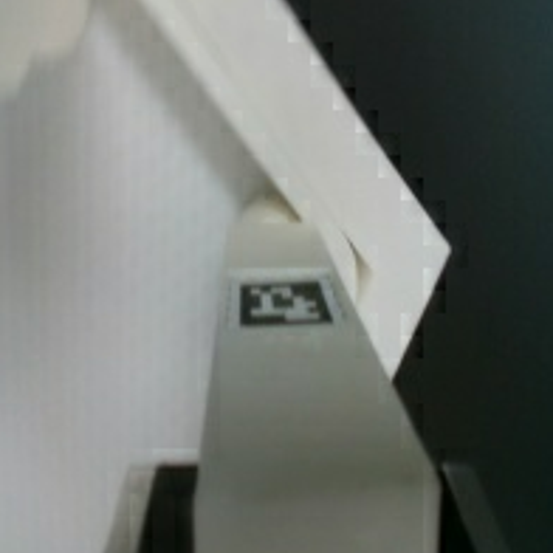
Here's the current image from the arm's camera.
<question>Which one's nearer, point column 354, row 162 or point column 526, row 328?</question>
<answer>point column 354, row 162</answer>
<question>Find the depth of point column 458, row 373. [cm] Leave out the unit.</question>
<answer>20</answer>
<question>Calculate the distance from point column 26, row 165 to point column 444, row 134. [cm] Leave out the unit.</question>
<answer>17</answer>
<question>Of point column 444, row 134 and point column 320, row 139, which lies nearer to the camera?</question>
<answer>point column 320, row 139</answer>
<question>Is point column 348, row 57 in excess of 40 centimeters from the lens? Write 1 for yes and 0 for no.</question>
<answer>0</answer>
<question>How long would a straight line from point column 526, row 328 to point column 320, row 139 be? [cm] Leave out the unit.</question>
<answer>11</answer>
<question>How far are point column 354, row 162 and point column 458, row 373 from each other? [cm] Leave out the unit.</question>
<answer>8</answer>
